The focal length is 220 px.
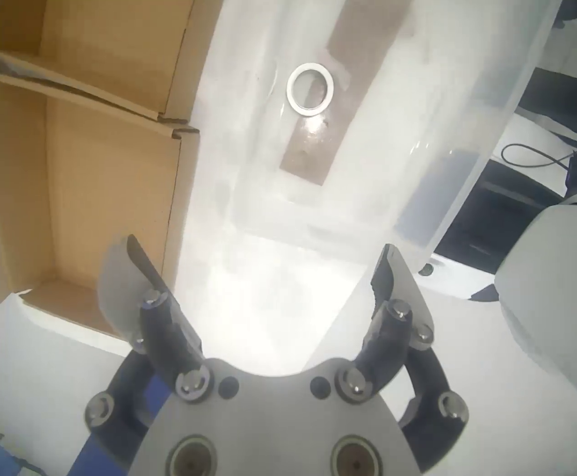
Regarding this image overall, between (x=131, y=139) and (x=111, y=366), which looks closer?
(x=131, y=139)

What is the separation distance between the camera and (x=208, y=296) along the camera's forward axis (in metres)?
0.359

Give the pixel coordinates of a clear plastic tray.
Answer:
(456, 198)

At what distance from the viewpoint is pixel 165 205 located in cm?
29.2

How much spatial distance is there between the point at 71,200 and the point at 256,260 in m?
0.286

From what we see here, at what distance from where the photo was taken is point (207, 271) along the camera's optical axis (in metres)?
0.339

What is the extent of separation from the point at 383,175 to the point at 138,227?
0.347m

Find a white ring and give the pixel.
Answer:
(310, 90)

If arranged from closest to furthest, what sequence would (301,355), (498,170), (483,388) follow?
(301,355)
(498,170)
(483,388)

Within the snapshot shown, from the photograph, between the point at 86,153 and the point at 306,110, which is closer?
the point at 306,110

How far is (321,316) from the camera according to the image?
36.8 centimetres

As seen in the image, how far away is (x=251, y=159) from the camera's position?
269 mm

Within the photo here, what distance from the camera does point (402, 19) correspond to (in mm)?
208

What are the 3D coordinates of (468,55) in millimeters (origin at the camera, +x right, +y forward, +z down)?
(196, 219, -198)

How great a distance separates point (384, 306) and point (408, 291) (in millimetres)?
19

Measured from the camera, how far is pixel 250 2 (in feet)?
0.669

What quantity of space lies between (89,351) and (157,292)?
2285 mm

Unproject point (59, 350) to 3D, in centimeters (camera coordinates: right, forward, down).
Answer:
(-188.5, 157.1, 93.4)

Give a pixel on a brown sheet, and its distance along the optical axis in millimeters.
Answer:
[307, 155], 266 millimeters

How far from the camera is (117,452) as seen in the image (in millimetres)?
54
